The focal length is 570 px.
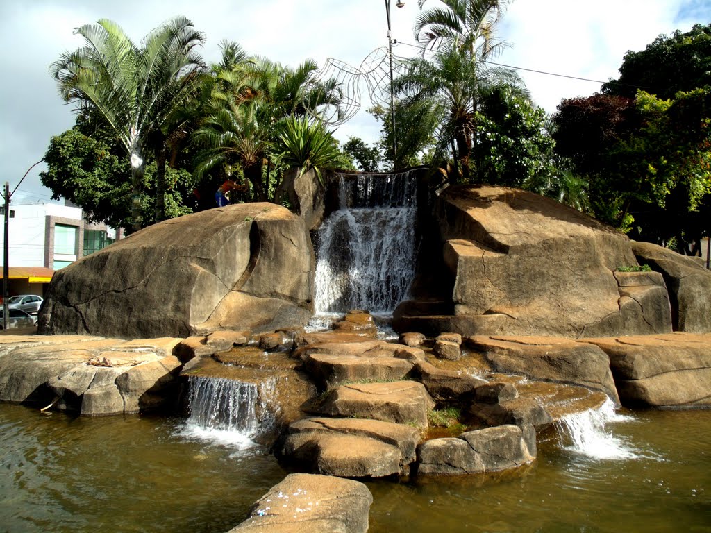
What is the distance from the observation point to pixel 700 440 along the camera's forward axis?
7559mm

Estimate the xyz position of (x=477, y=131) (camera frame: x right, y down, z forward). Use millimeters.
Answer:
(3088, -3423, 14344)

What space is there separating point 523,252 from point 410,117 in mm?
5479

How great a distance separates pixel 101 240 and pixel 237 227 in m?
31.6

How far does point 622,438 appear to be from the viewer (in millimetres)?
7621

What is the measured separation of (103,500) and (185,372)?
3327 millimetres

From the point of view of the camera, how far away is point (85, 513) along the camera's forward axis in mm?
5426

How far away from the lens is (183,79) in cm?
1747

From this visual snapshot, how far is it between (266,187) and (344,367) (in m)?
12.9

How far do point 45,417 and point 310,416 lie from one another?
4.41 m

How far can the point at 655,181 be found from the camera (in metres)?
14.5

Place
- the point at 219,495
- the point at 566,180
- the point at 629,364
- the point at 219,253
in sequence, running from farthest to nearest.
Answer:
the point at 566,180, the point at 219,253, the point at 629,364, the point at 219,495

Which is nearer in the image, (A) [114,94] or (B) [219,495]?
(B) [219,495]

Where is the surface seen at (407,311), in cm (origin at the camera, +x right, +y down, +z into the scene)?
(111, 96, 1195)

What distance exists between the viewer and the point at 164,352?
33.6 feet

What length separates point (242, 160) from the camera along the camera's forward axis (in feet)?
58.7

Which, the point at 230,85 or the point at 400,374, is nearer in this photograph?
the point at 400,374

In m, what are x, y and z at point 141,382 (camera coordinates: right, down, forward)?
(-3.41, 1.86, 9.03)

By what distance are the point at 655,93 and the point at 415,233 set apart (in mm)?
13326

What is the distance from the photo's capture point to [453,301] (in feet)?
35.9

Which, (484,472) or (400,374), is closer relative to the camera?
(484,472)

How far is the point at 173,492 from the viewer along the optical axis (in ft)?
19.2

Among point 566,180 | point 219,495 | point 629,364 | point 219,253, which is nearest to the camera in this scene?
point 219,495
